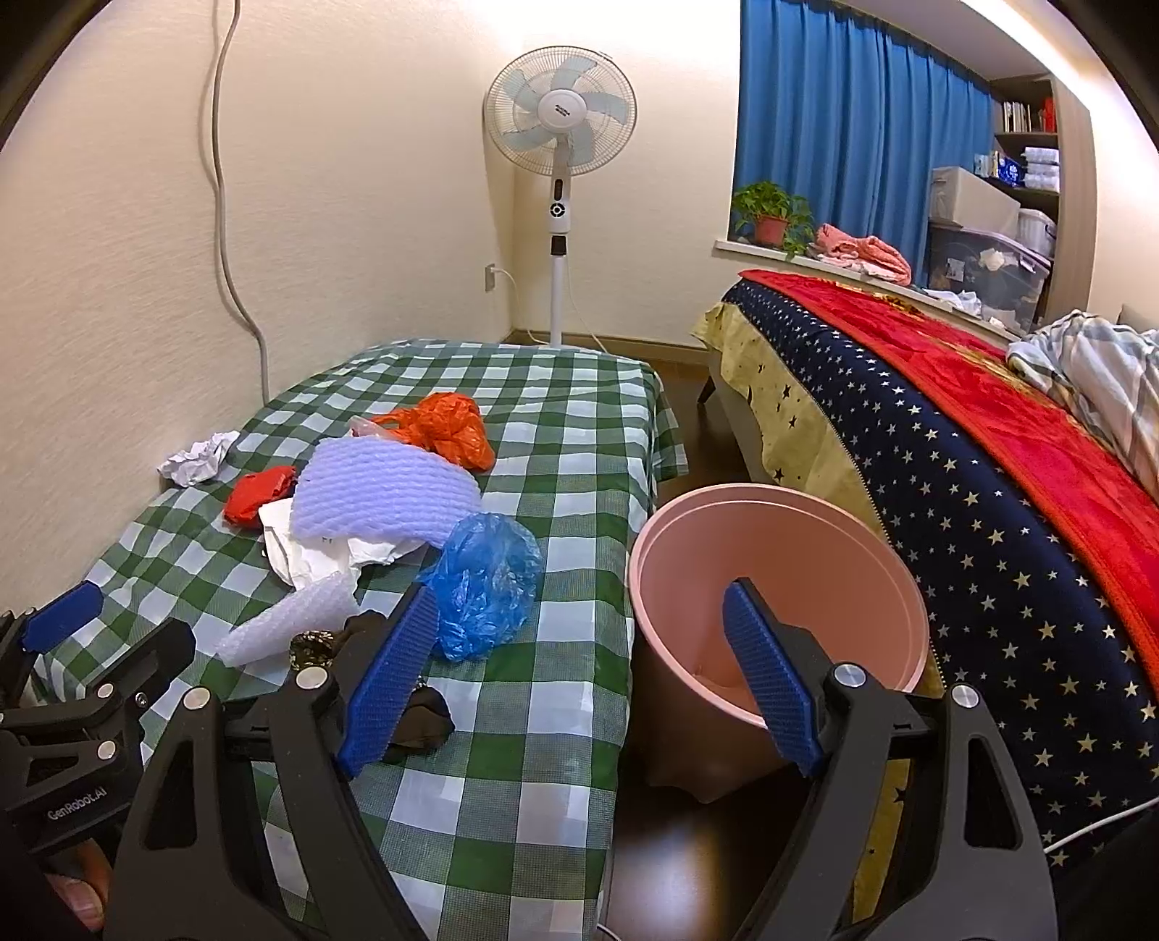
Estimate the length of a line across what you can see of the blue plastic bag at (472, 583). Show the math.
True size ~ 6.1 cm
Edge pixels: (439, 558), (524, 622)
Size in the image = sqrt((524 - 439)**2 + (622 - 558)**2) = 106 px
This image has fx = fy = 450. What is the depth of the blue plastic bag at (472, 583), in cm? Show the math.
Distance = focal length * true size / size in the image = 450 * 6.1 / 106 = 25.9 cm
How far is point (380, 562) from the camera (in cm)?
26.8
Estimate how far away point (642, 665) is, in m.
0.271
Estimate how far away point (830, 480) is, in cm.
43.1
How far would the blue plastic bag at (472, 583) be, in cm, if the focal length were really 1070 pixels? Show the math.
Distance = focal length * true size / size in the image = 1070 * 6.1 / 106 = 61.6 cm
